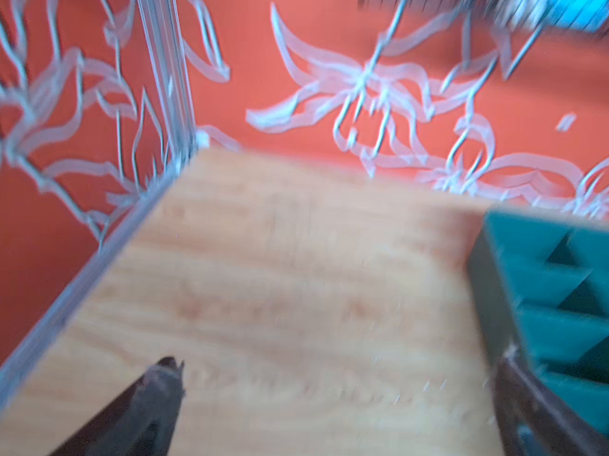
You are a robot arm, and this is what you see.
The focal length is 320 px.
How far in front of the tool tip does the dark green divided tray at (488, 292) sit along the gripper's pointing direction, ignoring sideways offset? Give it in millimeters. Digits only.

206

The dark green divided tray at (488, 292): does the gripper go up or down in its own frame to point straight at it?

down

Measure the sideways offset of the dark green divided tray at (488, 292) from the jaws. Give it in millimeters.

179 right

